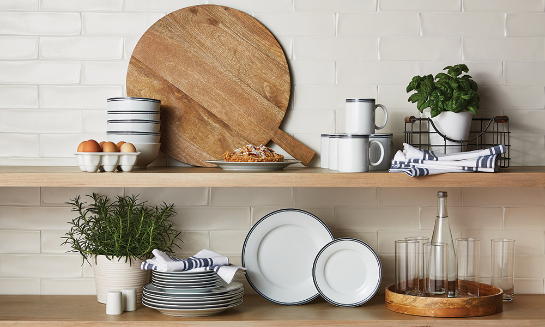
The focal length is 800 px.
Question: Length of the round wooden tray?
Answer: About 0.31 metres.

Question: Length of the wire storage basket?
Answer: About 0.31 metres.

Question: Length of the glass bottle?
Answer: About 0.30 metres.

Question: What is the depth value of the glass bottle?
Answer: 2.24 metres or so.

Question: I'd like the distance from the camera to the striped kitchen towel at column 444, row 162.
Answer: Roughly 2.11 metres.

